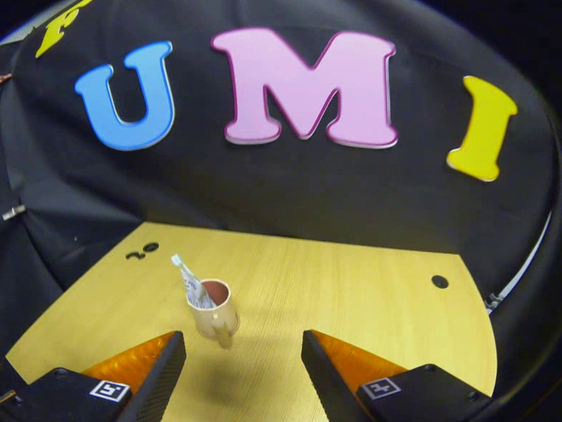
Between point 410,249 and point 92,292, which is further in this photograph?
point 410,249

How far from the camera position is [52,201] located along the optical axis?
0.509m

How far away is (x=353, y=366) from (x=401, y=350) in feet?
1.179

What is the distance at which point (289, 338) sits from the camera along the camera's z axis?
0.362 m

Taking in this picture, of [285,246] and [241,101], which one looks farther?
[285,246]

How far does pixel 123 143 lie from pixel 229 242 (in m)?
0.441

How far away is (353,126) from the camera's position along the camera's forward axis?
43.5cm

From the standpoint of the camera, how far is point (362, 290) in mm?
479

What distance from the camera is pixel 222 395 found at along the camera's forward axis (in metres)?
0.241

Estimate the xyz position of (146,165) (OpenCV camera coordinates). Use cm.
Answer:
(-36.2, -15.1, 55.4)

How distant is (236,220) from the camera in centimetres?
64.6

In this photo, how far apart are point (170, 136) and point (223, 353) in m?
0.544

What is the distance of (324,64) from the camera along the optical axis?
0.362 meters

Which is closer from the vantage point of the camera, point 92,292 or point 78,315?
point 78,315

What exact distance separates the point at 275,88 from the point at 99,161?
0.551 m

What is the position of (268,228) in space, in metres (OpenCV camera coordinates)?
(-0.034, 0.056, 0.647)

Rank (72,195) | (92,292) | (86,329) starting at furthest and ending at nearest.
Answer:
1. (72,195)
2. (92,292)
3. (86,329)

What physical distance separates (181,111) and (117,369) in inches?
21.03

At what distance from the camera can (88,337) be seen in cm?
30.5

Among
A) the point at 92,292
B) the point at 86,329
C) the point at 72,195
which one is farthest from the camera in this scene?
the point at 72,195

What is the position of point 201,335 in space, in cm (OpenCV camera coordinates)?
(-14.1, 26.3, 35.6)

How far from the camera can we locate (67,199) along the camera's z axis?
0.545 meters

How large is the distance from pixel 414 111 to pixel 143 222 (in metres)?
0.909
